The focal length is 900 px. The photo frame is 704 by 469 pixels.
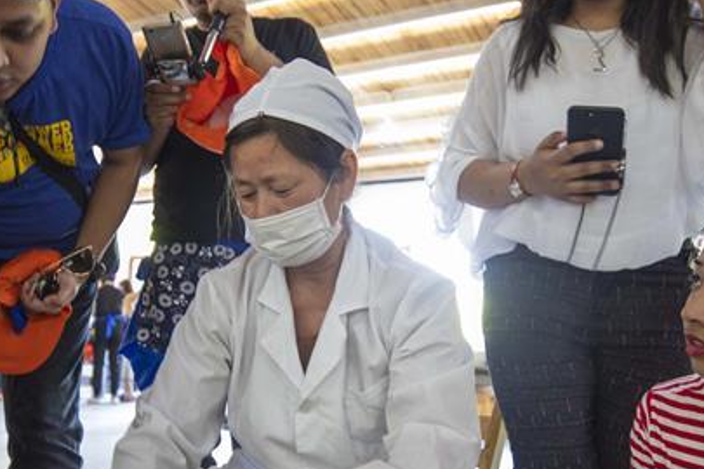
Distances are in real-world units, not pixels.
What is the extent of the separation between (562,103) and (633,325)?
42cm

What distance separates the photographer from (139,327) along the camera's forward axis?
189cm

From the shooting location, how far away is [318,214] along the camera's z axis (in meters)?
1.35

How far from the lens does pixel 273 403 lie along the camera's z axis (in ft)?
4.34

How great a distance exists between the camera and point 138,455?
121 centimetres

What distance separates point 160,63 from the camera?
1832 millimetres

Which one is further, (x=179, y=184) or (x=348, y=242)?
(x=179, y=184)

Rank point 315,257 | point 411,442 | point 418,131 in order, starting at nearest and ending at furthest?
point 411,442
point 315,257
point 418,131

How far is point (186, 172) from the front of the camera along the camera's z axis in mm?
1909

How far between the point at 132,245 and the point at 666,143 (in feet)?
42.8

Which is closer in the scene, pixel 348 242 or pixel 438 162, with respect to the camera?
pixel 348 242

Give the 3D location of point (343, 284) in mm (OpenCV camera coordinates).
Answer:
(-16, 77, 1366)

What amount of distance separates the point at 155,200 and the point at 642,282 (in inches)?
40.0

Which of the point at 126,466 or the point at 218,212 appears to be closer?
the point at 126,466

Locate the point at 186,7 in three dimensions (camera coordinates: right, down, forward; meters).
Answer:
(-0.40, -0.54, 2.16)

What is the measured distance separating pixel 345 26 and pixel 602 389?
6.20 m

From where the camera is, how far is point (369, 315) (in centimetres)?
135

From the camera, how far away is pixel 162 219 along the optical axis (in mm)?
1936

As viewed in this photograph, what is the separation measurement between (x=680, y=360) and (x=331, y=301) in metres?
0.63

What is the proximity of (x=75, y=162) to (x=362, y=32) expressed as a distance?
5998 millimetres

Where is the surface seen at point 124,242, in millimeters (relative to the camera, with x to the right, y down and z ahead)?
(-3573, 128, 13778)

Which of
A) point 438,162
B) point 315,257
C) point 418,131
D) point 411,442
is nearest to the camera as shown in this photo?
point 411,442

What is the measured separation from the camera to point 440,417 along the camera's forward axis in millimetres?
1211
